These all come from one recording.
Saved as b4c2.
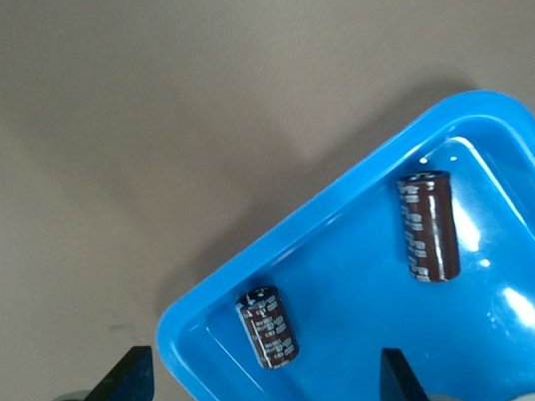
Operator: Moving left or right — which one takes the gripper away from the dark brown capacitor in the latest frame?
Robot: Left.
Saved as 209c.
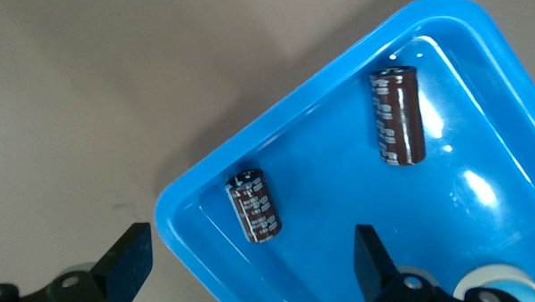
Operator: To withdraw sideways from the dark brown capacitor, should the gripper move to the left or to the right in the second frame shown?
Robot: Left.
